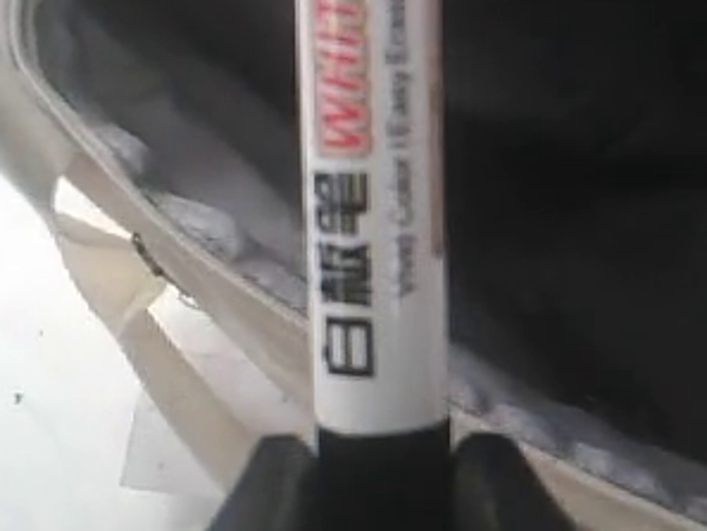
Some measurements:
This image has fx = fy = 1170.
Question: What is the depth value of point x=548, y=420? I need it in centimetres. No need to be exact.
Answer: About 23 cm

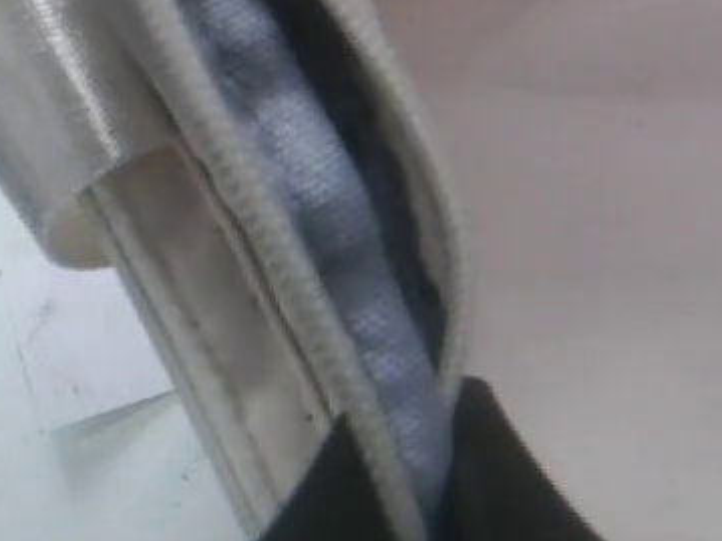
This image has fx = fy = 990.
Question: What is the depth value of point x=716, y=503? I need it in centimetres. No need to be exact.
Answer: About 27 cm

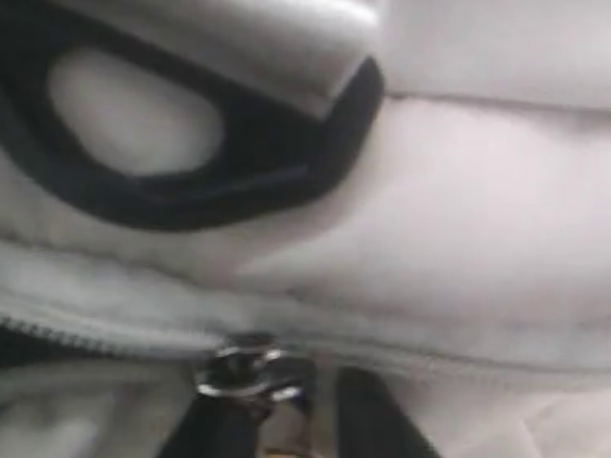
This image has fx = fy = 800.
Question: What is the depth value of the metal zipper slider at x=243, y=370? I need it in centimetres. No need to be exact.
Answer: About 11 cm

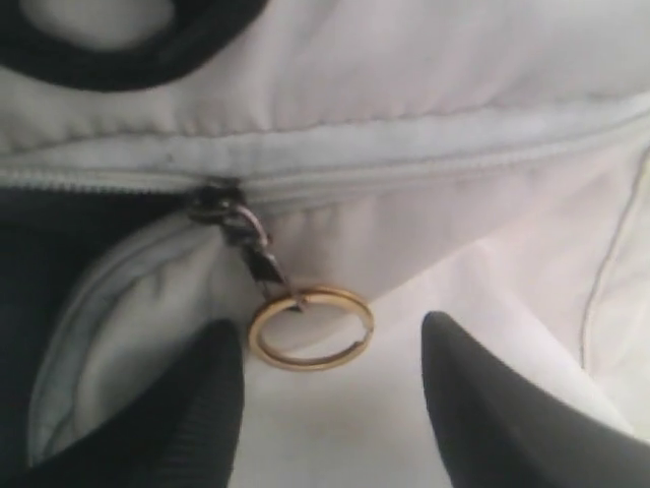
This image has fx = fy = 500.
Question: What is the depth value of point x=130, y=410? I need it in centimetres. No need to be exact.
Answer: About 8 cm

